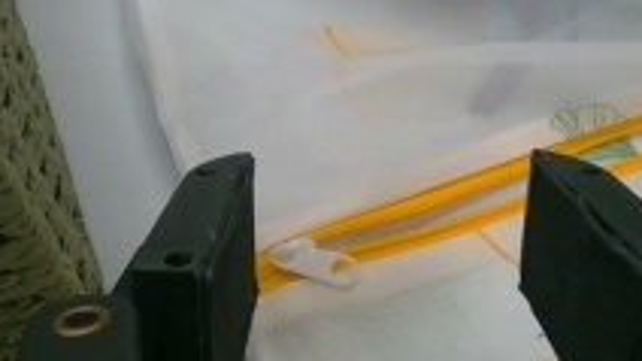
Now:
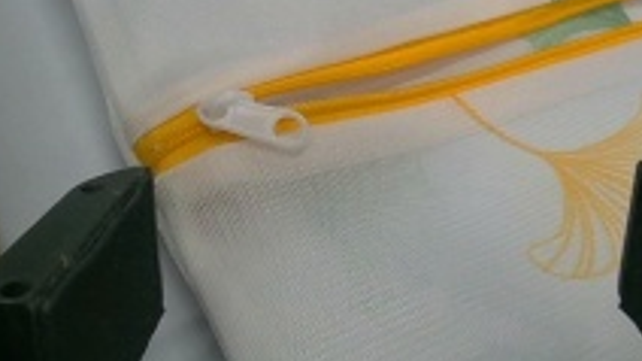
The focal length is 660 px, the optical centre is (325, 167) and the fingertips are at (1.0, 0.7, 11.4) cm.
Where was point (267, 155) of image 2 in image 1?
[326, 290]
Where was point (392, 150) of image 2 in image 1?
[427, 279]
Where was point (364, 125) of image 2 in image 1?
[404, 260]
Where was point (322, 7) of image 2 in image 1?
[372, 156]
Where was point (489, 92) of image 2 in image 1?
[507, 225]
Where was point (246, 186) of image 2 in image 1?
[311, 315]
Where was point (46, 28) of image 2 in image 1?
[153, 177]
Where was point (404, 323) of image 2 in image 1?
out of view
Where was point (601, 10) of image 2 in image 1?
[611, 143]
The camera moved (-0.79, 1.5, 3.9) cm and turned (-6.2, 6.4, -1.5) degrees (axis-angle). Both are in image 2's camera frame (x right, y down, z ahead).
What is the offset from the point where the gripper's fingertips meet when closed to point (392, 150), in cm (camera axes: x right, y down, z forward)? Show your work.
In image 1: (427, 279)
Lens distortion: small
Corrected for the turn = (427, 279) rotated by (6.2, -6.4, 1.5) degrees = (350, 207)
Parallax in y = 207 − 150 = 57 px
Pixels from centre = 207 − 167 = 40 px
Depth = (focal length × move down − pixels from centre × move ahead) ÷ parallax = (660 × 1.5 − 40 × 3.9) ÷ 57 = (990 − 156) ÷ 57 = 834 ÷ 57 = 14.6 cm
Right of the camera = (x − centre x) × depth ÷ focal length = (392 − 325) × 14.6 ÷ 660 = 1.5 cm
Down from the camera = (y − centre y) × depth ÷ focal length = (150 − 167) × 14.6 ÷ 660 = -0.4 cm
Offset = (right, down, depth) − fingertips = (1.5, -0.4, 14.6) − (1.0, 0.7, 11.4) = (0.5, -1.1, 3.2) cm
Between the fingers? no
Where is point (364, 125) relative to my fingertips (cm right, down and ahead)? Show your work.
In image 1: (404, 260)
Lens distortion: small
Corrected for the turn = (404, 260) rotated by (6.2, -6.4, 1.5) degrees = (328, 189)
Parallax in y = 189 − 125 = 64 px
Pixels from centre = 189 − 167 = 22 px
Depth = (focal length × move down − pixels from centre × move ahead) ÷ parallax = (660 × 1.5 − 22 × 3.9) ÷ 64 = (990 − 85.8) ÷ 64 = 904.2 ÷ 64 = 14.1 cm
Right of the camera = (x − centre x) × depth ÷ focal length = (364 − 325) × 14.1 ÷ 660 = 0.8 cm
Down from the camera = (y − centre y) × depth ÷ focal length = (125 − 167) × 14.1 ÷ 660 = -0.9 cm
Offset = (right, down, depth) − fingertips = (0.8, -0.9, 14.1) − (1.0, 0.7, 11.4) = (-0.2, -1.6, 2.7) cm
Between the fingers? no
